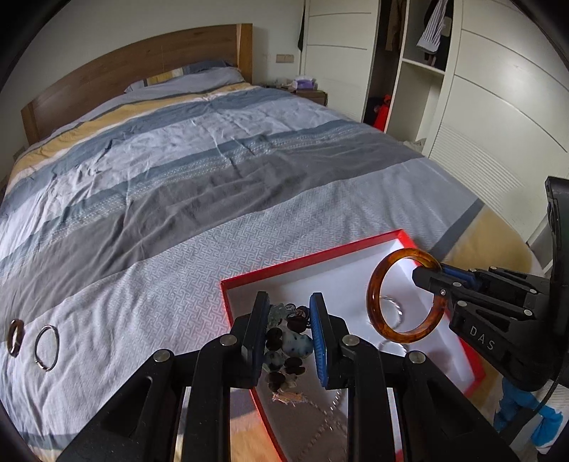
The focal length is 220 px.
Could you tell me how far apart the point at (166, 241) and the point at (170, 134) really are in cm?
44.7cm.
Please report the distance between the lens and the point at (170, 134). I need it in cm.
51.2cm.
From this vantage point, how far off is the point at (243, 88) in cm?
99.7cm.
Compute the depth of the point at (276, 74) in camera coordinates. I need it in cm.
146.0cm.
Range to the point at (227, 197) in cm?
31.3cm.
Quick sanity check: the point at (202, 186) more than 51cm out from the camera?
No.
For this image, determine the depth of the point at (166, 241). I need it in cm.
25.3cm.
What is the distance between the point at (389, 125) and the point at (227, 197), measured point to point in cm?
136.1cm.
